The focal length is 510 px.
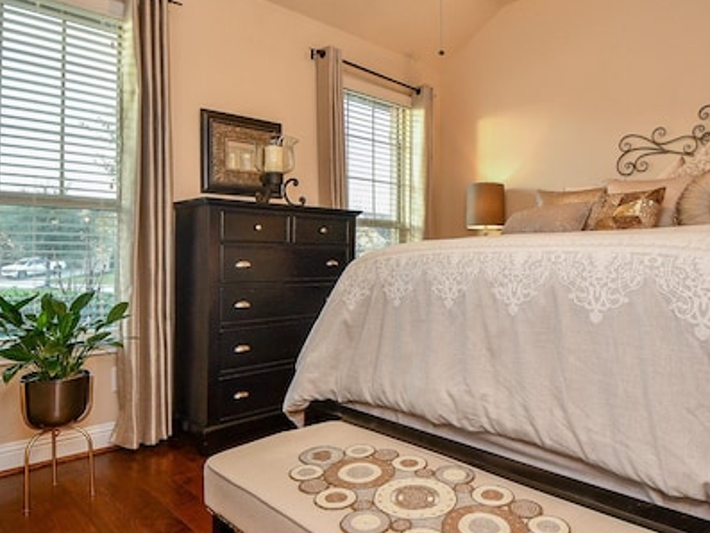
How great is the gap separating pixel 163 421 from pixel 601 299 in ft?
7.39

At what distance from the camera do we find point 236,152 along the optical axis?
10.3ft

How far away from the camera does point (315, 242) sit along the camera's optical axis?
2.93 metres

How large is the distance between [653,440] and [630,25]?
3172mm

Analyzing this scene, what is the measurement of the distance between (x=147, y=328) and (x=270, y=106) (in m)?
1.59

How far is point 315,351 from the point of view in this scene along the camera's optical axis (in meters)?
1.92

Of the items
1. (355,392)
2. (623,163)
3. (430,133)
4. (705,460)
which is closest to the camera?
(705,460)

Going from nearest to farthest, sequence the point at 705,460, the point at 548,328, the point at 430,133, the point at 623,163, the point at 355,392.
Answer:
1. the point at 705,460
2. the point at 548,328
3. the point at 355,392
4. the point at 623,163
5. the point at 430,133

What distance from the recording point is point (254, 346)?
8.83 feet

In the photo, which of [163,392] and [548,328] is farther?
[163,392]

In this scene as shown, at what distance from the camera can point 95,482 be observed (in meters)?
2.25

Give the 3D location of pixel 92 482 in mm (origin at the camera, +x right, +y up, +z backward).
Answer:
(-1046, -864, -2184)

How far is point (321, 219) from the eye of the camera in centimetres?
295

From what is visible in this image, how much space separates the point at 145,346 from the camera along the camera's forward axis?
2647 mm

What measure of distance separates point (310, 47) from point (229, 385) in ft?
7.61

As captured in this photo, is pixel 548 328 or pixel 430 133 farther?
pixel 430 133

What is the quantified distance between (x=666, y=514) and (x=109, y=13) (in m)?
3.11

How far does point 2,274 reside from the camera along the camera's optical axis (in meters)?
2.45

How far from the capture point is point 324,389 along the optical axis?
187 centimetres

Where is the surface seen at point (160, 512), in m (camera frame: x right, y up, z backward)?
(-0.70, -0.90, -1.97)

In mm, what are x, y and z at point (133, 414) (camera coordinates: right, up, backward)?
(-1055, -707, -2589)

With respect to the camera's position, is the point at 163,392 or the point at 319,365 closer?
the point at 319,365

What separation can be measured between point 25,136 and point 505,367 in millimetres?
2379
